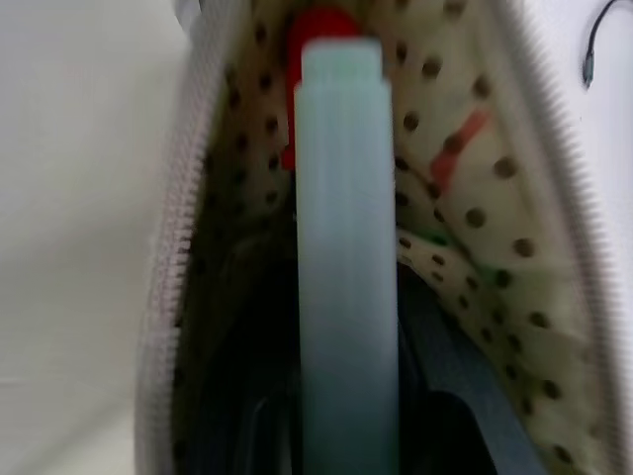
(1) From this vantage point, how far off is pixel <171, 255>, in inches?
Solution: Pixel <171, 255> sits about 2.6 in away.
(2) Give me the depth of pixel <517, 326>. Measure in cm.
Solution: The camera is 7.7 cm from pixel <517, 326>.
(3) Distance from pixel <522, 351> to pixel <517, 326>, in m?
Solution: Around 0.005 m.
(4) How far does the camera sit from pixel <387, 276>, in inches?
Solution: Close to 2.4 in.
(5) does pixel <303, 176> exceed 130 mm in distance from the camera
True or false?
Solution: False
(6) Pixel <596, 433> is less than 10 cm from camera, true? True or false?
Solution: True
